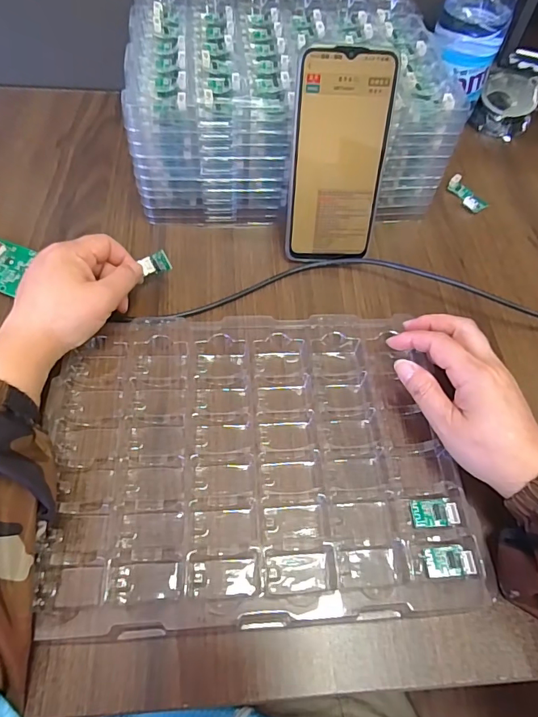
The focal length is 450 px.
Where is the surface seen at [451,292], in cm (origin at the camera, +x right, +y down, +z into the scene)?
(16.5, -5.9, 40.8)

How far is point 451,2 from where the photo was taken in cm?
45.1

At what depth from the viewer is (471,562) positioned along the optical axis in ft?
0.915

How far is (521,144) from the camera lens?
1.725 ft

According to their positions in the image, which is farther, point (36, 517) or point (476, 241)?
point (476, 241)

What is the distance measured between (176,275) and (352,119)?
190 millimetres

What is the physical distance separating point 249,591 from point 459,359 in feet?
0.647

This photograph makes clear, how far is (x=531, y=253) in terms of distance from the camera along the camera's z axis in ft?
1.436

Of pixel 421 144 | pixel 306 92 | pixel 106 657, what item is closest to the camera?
pixel 106 657

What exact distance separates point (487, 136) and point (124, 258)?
0.450 metres

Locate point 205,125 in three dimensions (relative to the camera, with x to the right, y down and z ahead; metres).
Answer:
(-0.052, -0.190, 0.366)

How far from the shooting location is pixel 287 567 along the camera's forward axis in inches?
11.00

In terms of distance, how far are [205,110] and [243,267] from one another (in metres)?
0.128

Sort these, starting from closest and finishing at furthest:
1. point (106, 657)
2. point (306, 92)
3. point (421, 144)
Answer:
point (106, 657), point (306, 92), point (421, 144)

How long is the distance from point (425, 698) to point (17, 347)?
0.991 meters

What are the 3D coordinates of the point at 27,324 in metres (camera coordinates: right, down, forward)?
(-0.158, -0.023, 0.296)

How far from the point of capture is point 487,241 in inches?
17.52

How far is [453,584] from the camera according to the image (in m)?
0.281

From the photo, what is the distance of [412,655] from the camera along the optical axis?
26.3cm

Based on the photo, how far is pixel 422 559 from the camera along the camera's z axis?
11.32 inches

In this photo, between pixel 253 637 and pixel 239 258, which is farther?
pixel 239 258

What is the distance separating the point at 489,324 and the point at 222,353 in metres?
0.233

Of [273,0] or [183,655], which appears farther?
[273,0]
